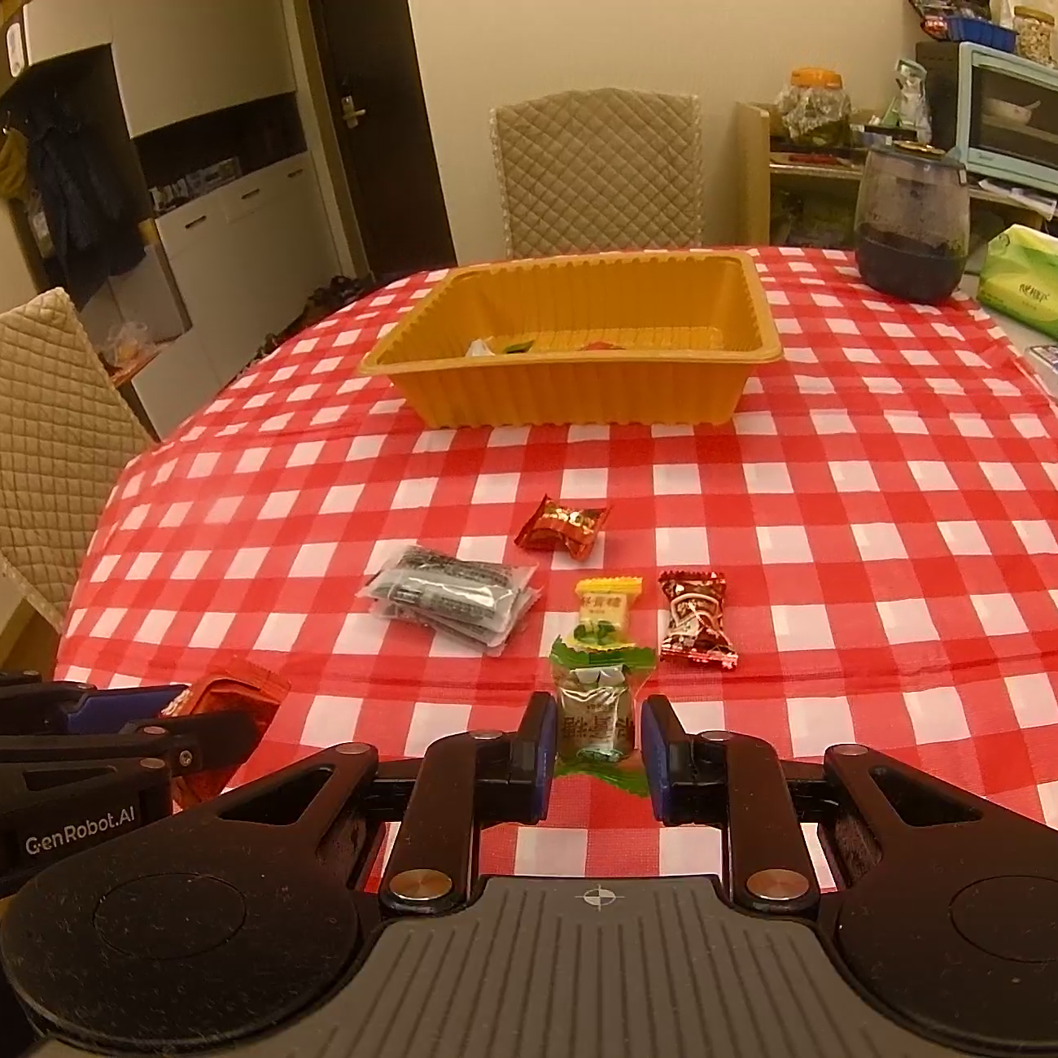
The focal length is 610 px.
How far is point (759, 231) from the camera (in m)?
1.041
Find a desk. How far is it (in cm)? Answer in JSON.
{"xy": [925, 531], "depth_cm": 31.1}
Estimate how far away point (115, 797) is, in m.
0.096
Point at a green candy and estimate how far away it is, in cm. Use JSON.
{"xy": [597, 710], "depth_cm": 13.9}
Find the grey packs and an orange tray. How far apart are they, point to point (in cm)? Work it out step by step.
Grey packs: at (454, 600), depth ≈ 28.3 cm
Orange tray: at (577, 382), depth ≈ 37.1 cm
Offset in the image plane ≈ 14.2 cm
Depth offset = 37.1 - 28.3 = 8.8 cm
Straight-line distance = √(offset in the image plane² + depth offset²) = √(14.2² + 8.8²) = 16.7 cm
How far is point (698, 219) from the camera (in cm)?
111.7
